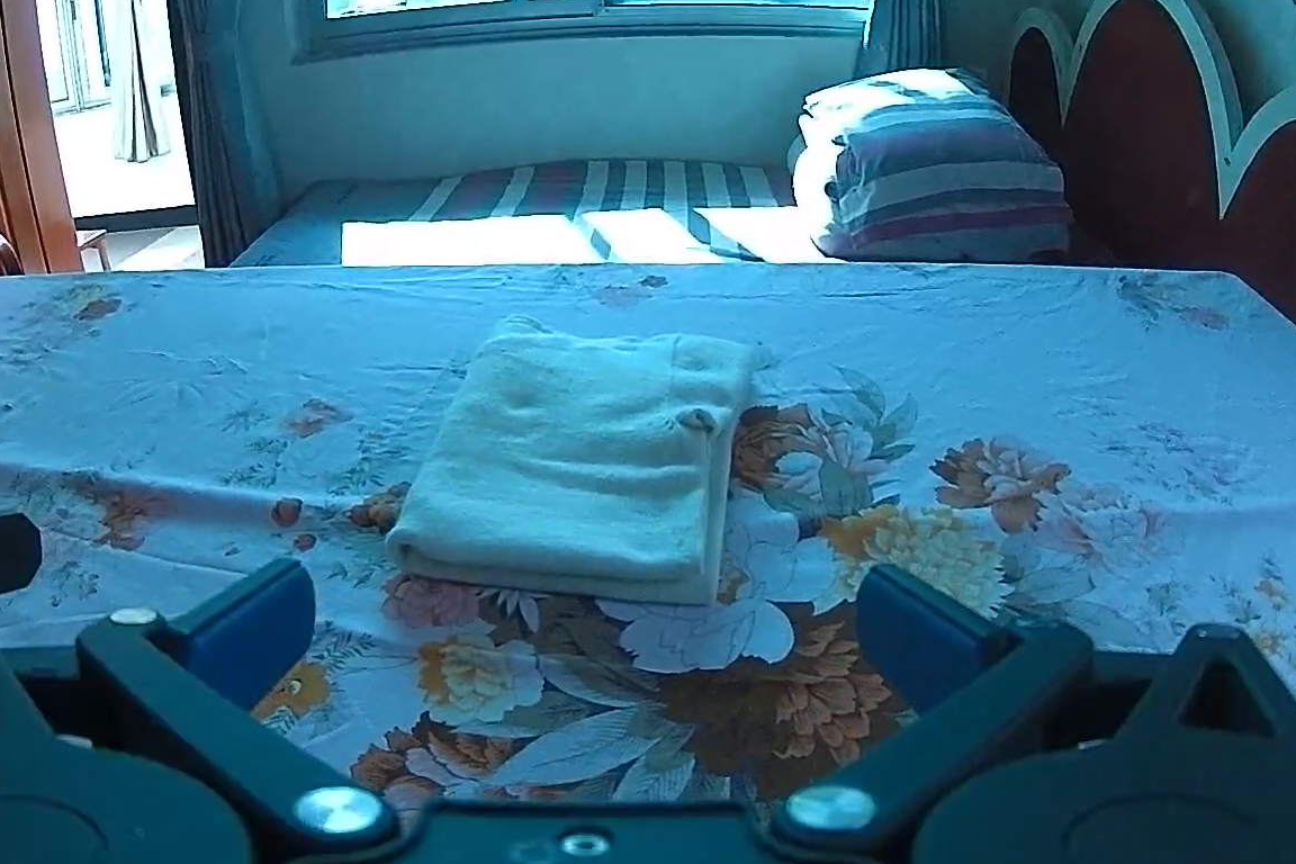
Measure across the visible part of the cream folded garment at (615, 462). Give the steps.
Real span ≈ 19.4 cm
Opposite edges: (434, 442), (730, 476)
Apparent span = √((730 - 434)² + (476 - 442)²) = 298 px
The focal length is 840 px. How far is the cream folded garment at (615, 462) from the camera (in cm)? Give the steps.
Depth = focal length · real span / apparent span = 840 · 19.4 / 298 = 54.7 cm
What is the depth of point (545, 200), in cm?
209.7
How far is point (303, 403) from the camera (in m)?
0.677
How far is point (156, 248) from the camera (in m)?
3.562
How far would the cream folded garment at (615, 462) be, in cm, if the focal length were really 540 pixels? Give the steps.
Depth = focal length · real span / apparent span = 540 · 19.4 / 298 = 35.2 cm
